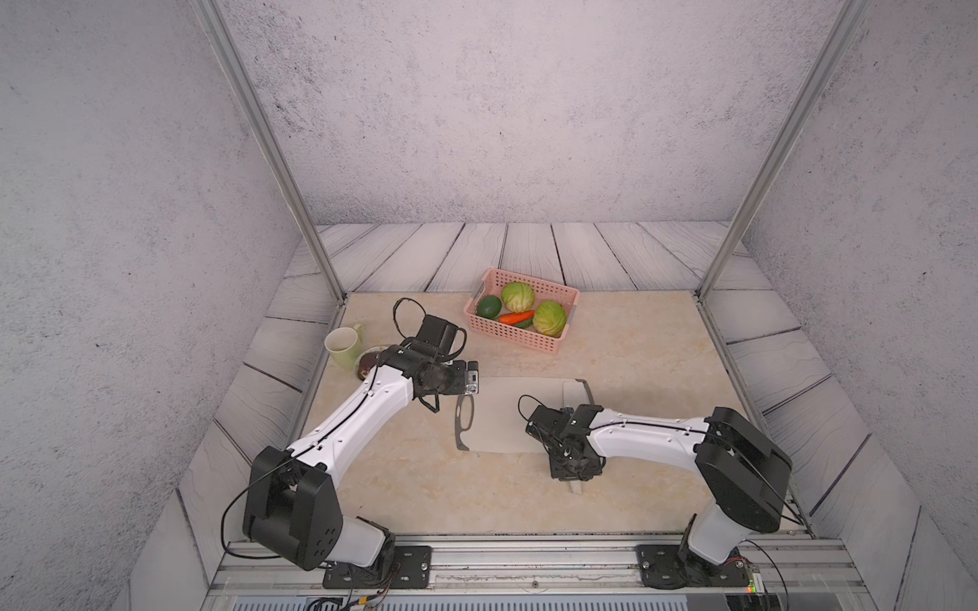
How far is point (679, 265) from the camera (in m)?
1.199
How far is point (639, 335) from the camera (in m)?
1.128
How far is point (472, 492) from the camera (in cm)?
84.4
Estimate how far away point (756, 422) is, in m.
0.995
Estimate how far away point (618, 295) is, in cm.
124.0
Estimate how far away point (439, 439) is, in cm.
92.0
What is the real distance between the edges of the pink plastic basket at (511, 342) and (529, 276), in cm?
23.0
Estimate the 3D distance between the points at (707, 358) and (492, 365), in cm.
60.1
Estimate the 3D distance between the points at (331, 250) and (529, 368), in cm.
67.9
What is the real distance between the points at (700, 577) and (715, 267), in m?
0.852
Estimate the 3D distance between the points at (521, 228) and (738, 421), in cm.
75.7
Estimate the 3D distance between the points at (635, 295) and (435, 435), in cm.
76.1
